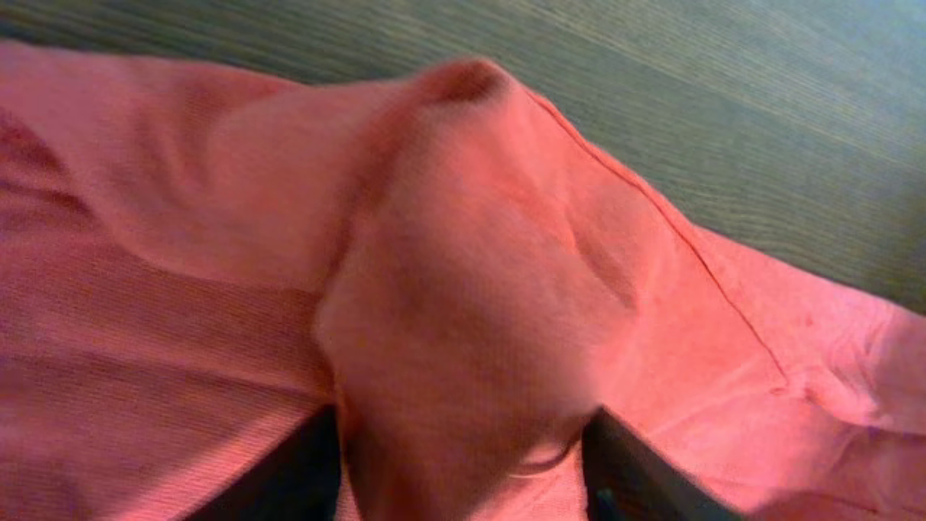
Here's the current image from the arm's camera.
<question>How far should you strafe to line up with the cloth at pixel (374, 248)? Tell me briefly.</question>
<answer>I'd say 2 cm to the left.</answer>
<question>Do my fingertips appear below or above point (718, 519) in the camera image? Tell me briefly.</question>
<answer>In the camera image, the fingertips are above point (718, 519).</answer>
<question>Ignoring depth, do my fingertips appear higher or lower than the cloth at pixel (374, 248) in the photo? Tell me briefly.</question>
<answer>In the photo, the fingertips appear lower than the cloth at pixel (374, 248).</answer>
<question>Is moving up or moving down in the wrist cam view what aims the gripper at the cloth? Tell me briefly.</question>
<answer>Looks like up.</answer>
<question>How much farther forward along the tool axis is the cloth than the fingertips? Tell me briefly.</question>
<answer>Around 3 cm to go.</answer>
